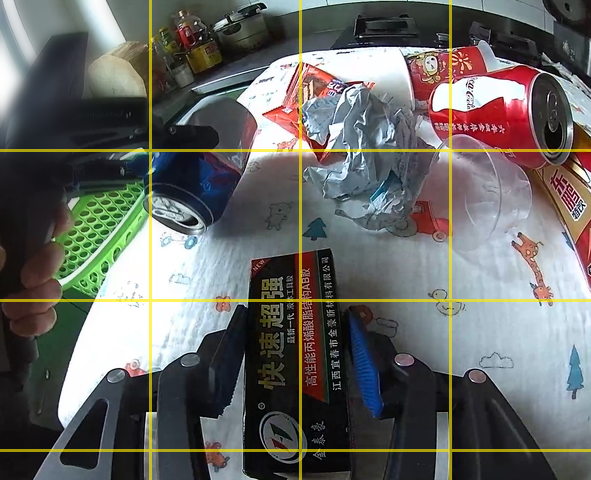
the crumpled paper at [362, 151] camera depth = 0.132 m
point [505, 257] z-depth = 0.121 m
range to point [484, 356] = 0.095 m
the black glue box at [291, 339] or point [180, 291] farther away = Point [180, 291]
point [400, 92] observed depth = 0.208 m
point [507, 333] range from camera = 0.096 m
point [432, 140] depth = 0.198 m
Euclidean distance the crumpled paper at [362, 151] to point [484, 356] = 0.128 m
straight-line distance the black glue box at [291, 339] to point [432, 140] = 0.207 m
